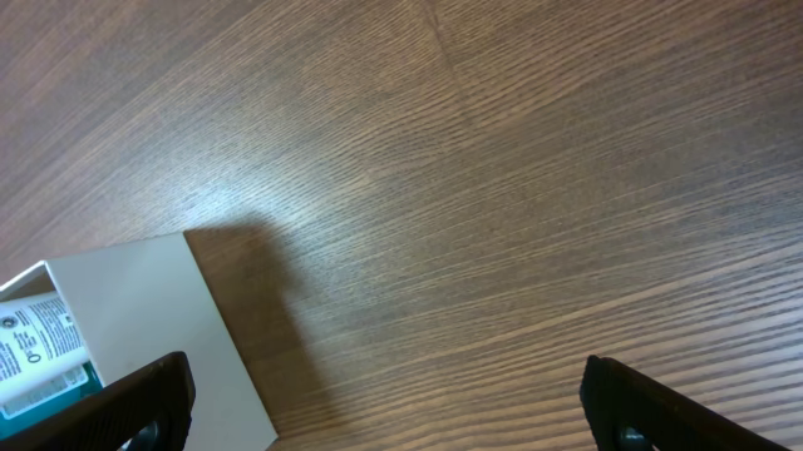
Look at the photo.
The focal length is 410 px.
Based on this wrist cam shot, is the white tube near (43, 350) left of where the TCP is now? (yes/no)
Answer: Yes
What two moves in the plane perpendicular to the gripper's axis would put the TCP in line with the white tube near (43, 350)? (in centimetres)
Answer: left 21 / down 10
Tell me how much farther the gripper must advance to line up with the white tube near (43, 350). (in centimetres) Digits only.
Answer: 12
